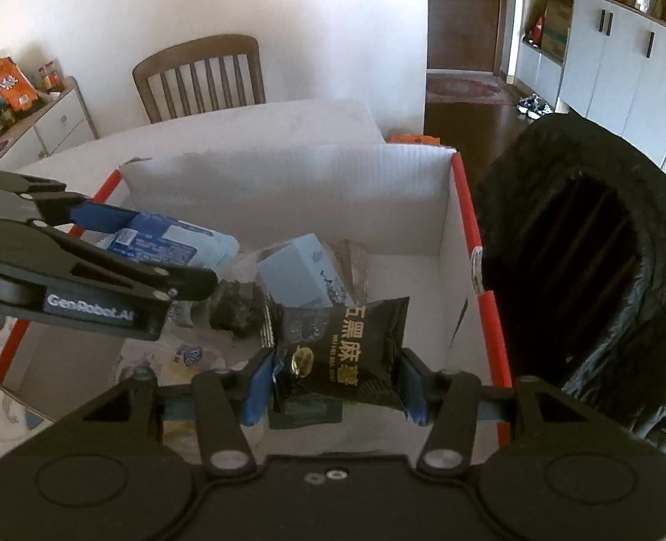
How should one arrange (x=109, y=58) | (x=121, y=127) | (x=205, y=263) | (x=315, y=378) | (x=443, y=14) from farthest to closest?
(x=443, y=14)
(x=121, y=127)
(x=109, y=58)
(x=205, y=263)
(x=315, y=378)

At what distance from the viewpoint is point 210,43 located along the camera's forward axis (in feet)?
3.111

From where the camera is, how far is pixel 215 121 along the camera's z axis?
54.0cm

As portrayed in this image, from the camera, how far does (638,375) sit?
11.57 inches

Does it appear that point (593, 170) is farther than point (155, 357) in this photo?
Yes

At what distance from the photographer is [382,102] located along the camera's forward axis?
121.8 cm

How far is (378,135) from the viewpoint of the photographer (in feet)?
1.528

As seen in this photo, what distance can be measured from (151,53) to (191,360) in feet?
4.077

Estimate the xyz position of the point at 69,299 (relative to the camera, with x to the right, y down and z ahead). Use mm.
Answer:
(-89, 10, 99)

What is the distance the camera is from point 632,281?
0.297 metres

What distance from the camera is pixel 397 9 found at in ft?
3.106

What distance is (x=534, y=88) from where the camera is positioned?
2146 mm

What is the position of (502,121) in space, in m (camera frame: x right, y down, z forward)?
(1.095, -0.967, 2.029)

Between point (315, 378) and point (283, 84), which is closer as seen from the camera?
point (315, 378)

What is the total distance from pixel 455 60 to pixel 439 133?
44.30 inches

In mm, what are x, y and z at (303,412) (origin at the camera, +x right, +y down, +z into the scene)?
(-17, 81, 195)

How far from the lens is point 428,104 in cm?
217.7

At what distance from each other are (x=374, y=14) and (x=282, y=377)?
121.3 cm

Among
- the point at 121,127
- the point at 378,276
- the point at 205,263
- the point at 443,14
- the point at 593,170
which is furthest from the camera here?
the point at 443,14

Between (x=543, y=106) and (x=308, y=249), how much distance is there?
252.4 cm

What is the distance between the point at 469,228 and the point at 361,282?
10.5cm

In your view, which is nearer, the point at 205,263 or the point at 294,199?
the point at 205,263

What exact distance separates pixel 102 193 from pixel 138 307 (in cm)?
19.6
